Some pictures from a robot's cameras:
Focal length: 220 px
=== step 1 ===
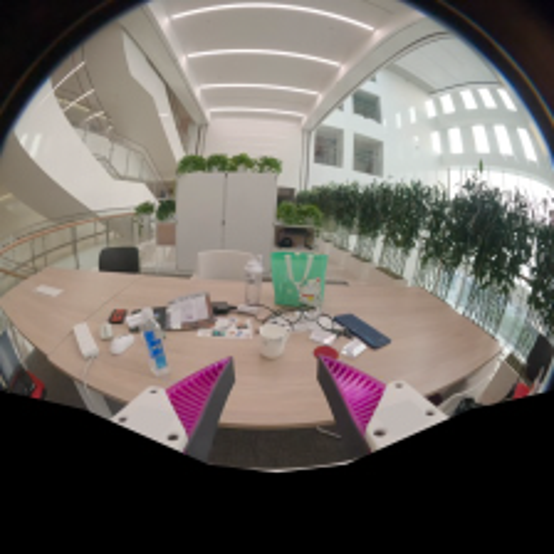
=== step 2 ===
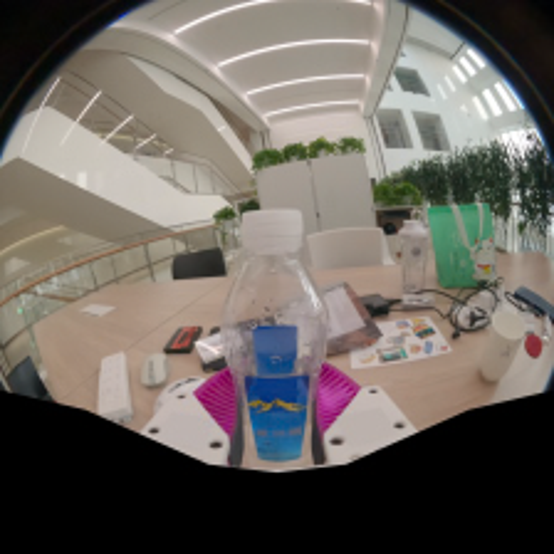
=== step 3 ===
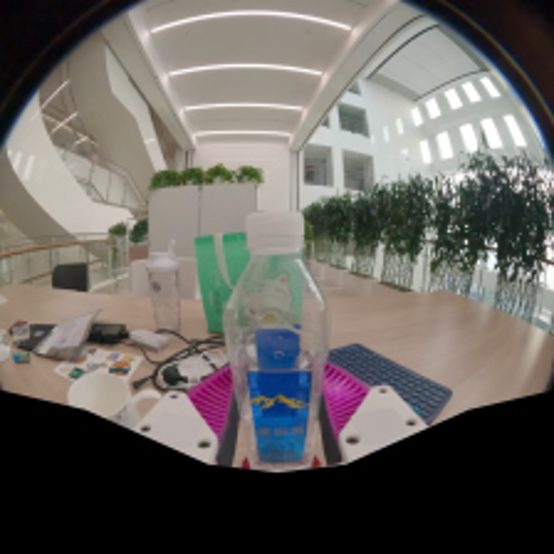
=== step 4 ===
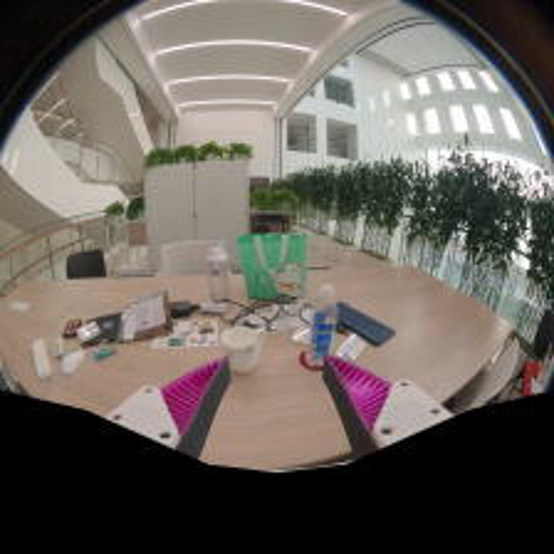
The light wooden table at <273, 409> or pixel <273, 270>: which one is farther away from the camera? Pixel <273, 270>.
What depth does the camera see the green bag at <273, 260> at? Around 0.82 m.
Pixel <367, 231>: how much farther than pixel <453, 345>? Around 2.70 m.
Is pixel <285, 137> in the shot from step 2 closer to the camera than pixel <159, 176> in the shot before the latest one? No.
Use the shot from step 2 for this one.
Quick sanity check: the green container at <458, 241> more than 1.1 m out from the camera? No.
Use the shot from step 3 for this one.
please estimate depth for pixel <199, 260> Around 0.53 m.
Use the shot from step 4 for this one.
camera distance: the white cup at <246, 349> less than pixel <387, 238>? Yes.
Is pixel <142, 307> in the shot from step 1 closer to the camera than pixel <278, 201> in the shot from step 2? Yes.
